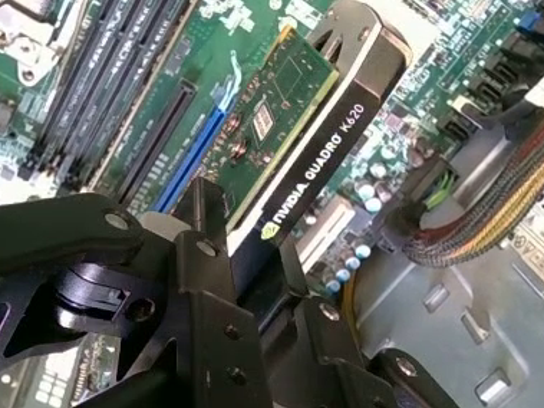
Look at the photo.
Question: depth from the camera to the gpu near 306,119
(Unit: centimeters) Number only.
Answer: 12.5

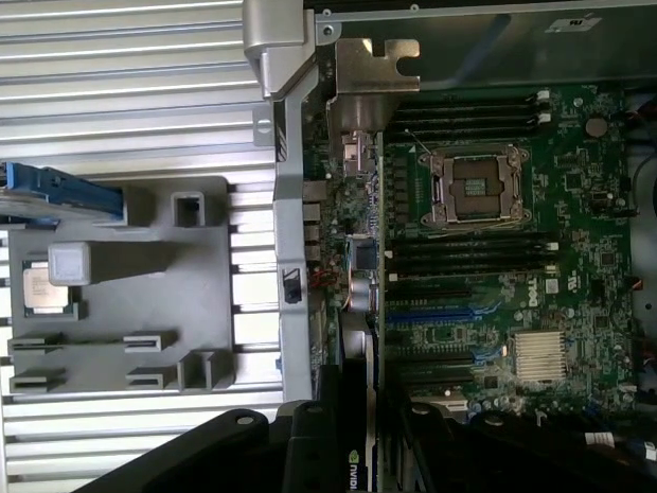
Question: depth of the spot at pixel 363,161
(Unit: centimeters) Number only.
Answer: 16.4

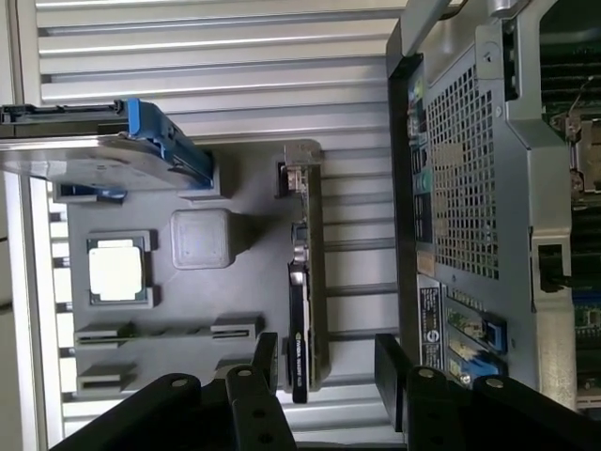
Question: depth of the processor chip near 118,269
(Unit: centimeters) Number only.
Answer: 29.9

